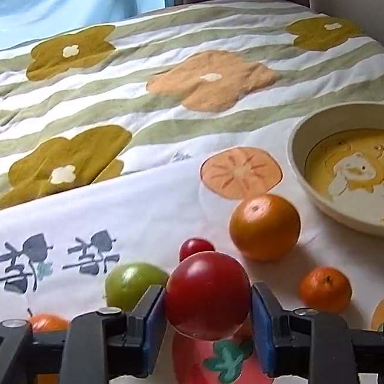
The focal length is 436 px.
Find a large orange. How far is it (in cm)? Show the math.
Pixel: (264, 227)
Endpoints: (228, 227), (301, 227)
Size in the image = 301 - 228 = 73 px
True size ~ 5.9 cm
Distance from the camera = focal length * true size / size in the image = 436 * 5.9 / 73 = 35.2 cm
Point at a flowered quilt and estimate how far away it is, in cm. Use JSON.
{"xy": [100, 96], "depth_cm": 95.8}
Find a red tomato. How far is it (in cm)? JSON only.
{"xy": [209, 294], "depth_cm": 13.7}
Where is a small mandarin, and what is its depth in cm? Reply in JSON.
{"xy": [325, 288], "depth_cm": 30.3}
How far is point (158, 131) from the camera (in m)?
0.827
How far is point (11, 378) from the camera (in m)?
0.076
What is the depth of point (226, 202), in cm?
41.8
